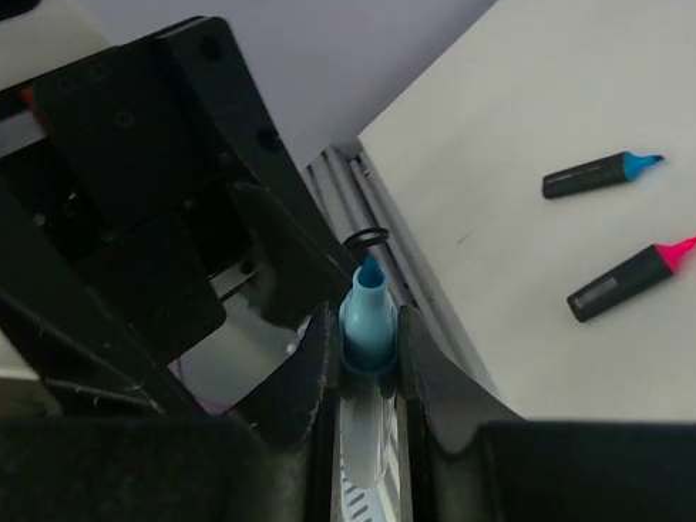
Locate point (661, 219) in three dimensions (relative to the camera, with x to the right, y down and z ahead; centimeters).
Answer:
(23.2, -3.0, 39.7)

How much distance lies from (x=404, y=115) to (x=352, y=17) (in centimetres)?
13.8

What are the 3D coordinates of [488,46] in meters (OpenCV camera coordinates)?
(0.167, -0.255, 0.643)

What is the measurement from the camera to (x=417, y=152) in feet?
2.11

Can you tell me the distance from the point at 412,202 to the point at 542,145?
15.4 centimetres

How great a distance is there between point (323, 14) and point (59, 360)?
24.15 inches

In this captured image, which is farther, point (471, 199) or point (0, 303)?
point (471, 199)

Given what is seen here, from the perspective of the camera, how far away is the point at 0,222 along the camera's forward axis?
142 millimetres

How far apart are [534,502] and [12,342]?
168mm

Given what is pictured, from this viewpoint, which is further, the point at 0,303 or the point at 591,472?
the point at 0,303

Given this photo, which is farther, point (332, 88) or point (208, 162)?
point (332, 88)

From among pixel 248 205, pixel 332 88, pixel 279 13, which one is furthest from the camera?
pixel 332 88

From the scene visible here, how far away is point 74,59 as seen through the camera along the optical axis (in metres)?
0.17

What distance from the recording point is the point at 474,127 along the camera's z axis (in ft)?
1.94

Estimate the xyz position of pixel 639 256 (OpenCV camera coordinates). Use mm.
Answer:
(206, -3, 381)

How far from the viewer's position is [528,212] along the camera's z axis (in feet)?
1.60

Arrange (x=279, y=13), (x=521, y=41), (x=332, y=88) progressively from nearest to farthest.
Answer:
(x=521, y=41), (x=279, y=13), (x=332, y=88)

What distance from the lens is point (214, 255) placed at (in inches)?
8.15

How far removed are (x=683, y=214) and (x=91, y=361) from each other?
395 millimetres

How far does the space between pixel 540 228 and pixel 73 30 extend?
1.284ft

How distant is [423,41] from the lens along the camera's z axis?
2.388 feet

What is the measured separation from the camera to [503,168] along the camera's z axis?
1.756 feet

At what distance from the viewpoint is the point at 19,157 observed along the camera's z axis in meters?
0.16
